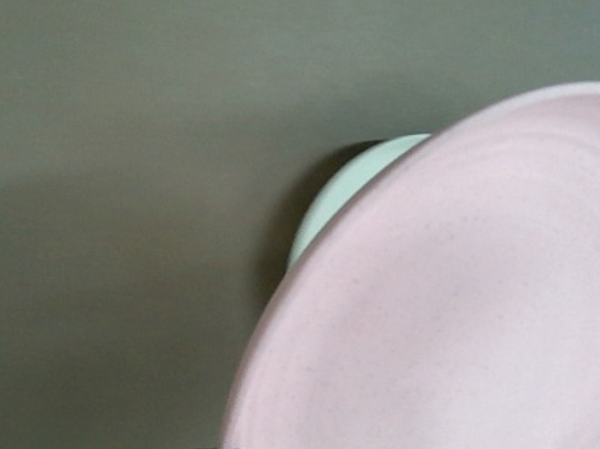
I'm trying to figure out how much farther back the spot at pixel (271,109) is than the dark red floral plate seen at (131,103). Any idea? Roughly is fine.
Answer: not in the image
